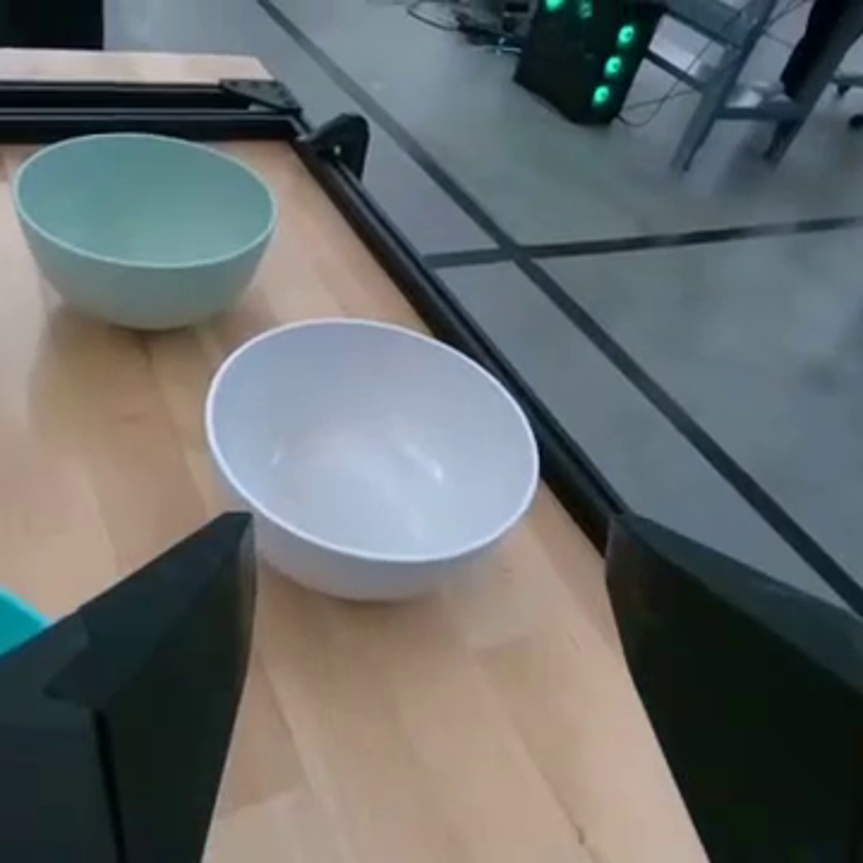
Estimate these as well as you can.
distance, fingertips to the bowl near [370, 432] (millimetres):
315
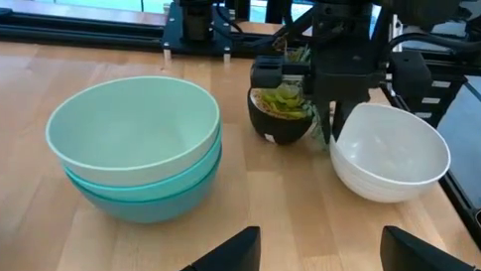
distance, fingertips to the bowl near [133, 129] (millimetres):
320
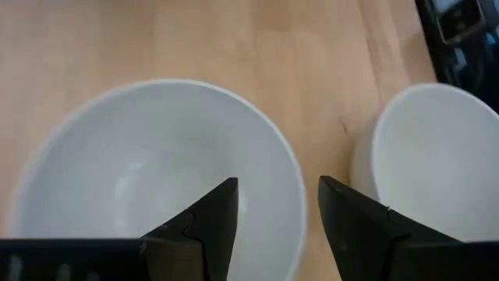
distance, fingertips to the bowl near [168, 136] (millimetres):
108
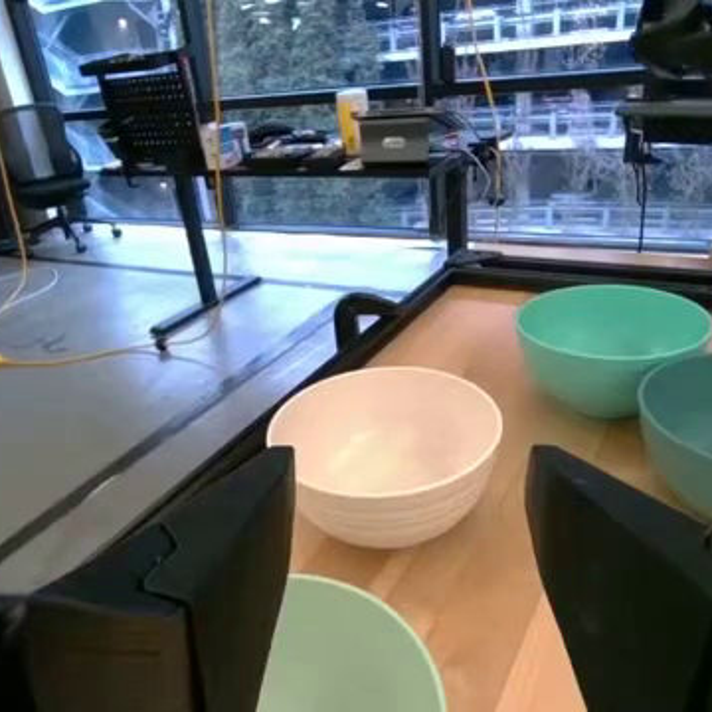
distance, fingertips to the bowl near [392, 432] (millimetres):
352
